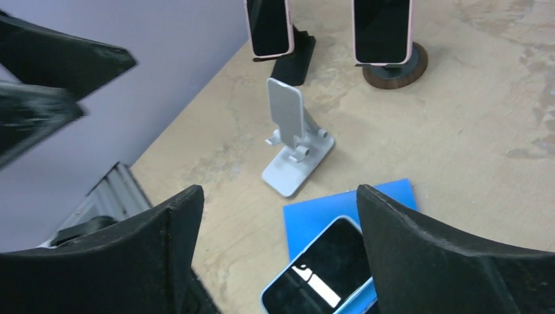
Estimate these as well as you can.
Question: Need to know the nearer one: the surface at 444,94 or the surface at 122,53.
Answer: surface at 122,53

Question: Which is farther away in this picture, the surface at 321,152 or the surface at 184,120?
Answer: surface at 184,120

Question: Estimate depth: the surface at 181,147. [inches] Round it. Just the number.
Answer: 22

Question: The surface at 264,269 — depth in inches? Round it. Just the number.
Answer: 15

Question: Based on this photo, what's the distance between the surface at 264,269 and the surface at 184,120 in inches? Round it. Just the number.
Answer: 14

